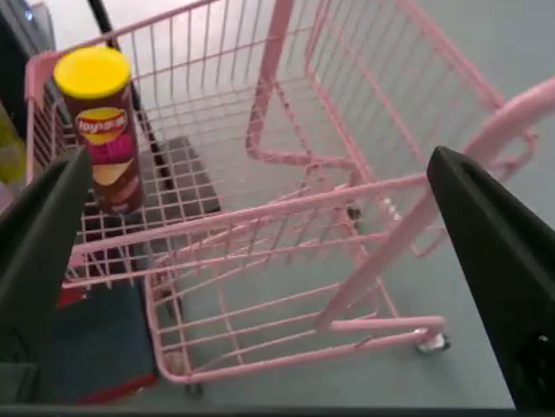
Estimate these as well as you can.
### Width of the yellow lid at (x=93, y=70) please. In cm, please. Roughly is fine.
Roughly 7 cm.

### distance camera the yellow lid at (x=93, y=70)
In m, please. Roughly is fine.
Roughly 0.41 m.

